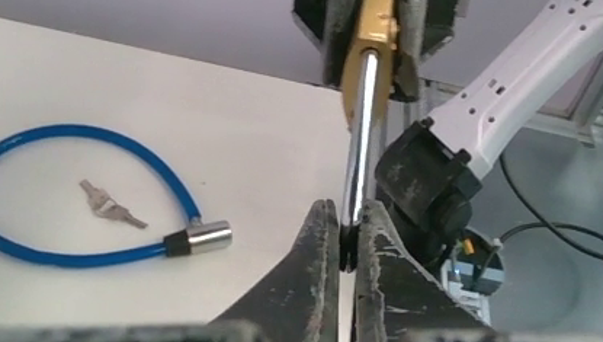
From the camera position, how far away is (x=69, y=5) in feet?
2.795

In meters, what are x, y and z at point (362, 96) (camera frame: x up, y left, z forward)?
(0.018, -0.015, 0.150)

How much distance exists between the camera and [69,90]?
2.410 ft

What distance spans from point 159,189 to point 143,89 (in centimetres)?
16.4

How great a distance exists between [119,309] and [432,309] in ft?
1.659

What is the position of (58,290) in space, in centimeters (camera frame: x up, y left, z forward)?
(-10.0, 20.4, 55.4)

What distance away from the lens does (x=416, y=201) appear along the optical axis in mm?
526

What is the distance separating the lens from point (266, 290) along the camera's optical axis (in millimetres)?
94

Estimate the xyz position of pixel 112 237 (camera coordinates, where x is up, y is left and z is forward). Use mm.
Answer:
(-61, 173, 599)

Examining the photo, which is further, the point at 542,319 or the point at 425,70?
the point at 425,70

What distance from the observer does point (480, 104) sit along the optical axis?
1.707ft

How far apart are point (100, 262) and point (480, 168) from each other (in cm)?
34.2

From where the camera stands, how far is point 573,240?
0.683 metres

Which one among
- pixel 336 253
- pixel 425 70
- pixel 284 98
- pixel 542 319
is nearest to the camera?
pixel 336 253

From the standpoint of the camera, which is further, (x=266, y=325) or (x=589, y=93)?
(x=589, y=93)

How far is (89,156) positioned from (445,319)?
63.6 centimetres

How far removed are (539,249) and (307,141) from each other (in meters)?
0.288

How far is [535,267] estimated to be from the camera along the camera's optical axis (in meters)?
0.647

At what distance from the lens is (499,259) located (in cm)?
63.4

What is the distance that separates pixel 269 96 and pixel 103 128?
203 millimetres

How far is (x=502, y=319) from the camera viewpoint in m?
0.595

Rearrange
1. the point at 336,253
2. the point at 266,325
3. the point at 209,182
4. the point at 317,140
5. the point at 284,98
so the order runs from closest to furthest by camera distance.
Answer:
the point at 266,325 → the point at 336,253 → the point at 209,182 → the point at 317,140 → the point at 284,98

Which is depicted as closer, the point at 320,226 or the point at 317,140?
the point at 320,226
